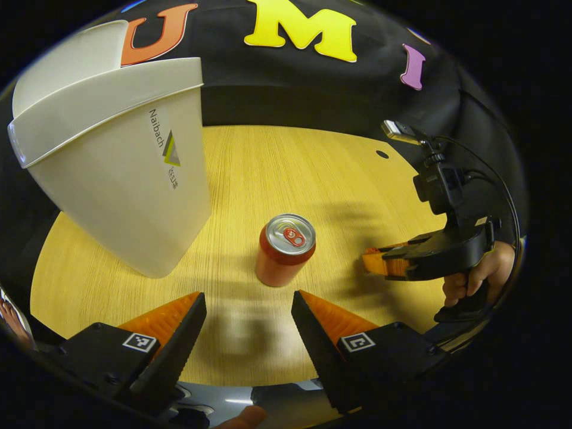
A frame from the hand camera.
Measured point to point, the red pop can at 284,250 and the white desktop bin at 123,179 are 15 cm apart.
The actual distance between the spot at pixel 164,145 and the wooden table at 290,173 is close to 31 cm.
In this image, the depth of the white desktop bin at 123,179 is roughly 10 cm.
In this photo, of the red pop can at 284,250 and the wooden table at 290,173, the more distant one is the wooden table.
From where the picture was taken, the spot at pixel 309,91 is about 47 cm away.
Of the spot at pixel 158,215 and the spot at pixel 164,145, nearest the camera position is the spot at pixel 164,145.
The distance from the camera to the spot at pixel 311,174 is 43 cm.
